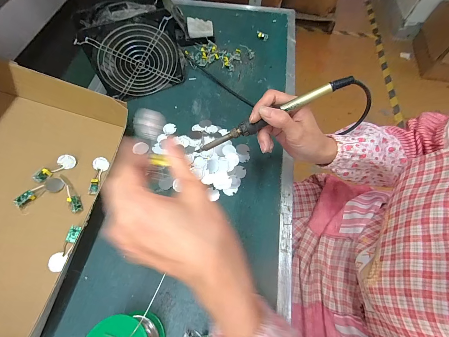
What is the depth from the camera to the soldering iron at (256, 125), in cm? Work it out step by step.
Opposite edges: (197, 152), (354, 78)
True size parallel to the image plane: about 21.5 cm
Apparent size = sqrt((354 - 197)^2 + (152 - 78)^2) = 174 px
Focal length: about 230 px
Depth = focal length * true size / apparent size = 230 * 21.5 / 174 = 28.4 cm
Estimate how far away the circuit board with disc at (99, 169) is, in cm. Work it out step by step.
Opposite edges: (104, 157), (88, 194)
True size parallel to the image plane: about 6.6 cm
Apparent size = sqrt((104 - 88)^2 + (194 - 157)^2) = 40 px
Depth = focal length * true size / apparent size = 230 * 6.6 / 40 = 38.0 cm
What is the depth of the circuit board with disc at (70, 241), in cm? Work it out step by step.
Opposite edges: (75, 225), (51, 272)
True size parallel to the image plane: about 7.4 cm
Apparent size = sqrt((75 - 51)^2 + (272 - 225)^2) = 53 px
Depth = focal length * true size / apparent size = 230 * 7.4 / 53 = 32.1 cm
